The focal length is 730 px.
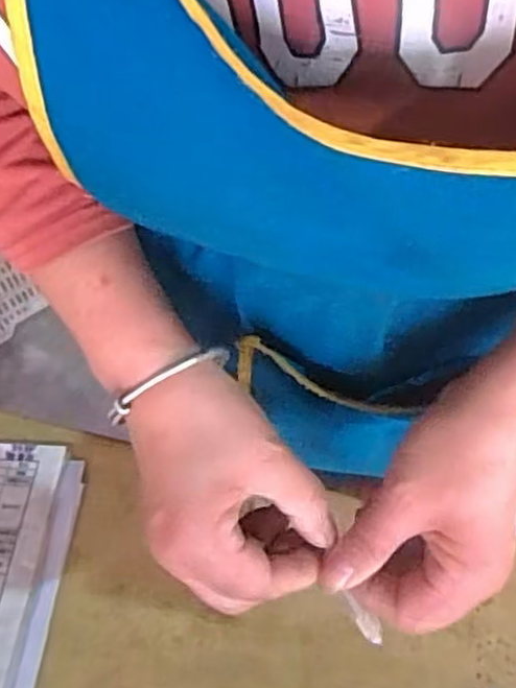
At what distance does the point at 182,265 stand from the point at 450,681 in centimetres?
31.3

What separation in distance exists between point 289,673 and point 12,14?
412mm

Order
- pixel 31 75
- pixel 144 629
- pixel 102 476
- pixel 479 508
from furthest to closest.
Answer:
pixel 102 476, pixel 144 629, pixel 479 508, pixel 31 75

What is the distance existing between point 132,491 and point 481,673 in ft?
0.878

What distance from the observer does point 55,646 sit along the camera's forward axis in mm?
488

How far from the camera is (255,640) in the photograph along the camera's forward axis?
48.0 centimetres

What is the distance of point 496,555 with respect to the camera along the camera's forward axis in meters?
0.326

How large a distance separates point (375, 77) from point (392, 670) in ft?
1.307

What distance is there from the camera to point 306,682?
0.468 meters

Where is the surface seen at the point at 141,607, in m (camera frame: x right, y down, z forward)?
(-0.076, 0.176, 0.500)

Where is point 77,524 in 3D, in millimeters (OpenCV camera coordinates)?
(-126, 128, 531)

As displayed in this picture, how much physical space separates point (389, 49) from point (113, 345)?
0.646 ft

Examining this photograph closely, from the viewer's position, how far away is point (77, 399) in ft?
4.688

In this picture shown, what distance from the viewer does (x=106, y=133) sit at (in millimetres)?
236

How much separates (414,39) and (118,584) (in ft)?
1.399

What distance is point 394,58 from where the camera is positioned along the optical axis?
18.7 centimetres

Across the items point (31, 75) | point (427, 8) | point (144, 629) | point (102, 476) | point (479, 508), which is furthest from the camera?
point (102, 476)

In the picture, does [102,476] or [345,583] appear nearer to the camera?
[345,583]

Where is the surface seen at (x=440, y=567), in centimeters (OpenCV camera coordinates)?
(8.3, 10.1, 32.7)

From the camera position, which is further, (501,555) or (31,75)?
(501,555)

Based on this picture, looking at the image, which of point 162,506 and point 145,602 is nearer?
point 162,506

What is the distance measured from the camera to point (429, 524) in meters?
0.329

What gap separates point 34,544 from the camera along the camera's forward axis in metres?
0.521
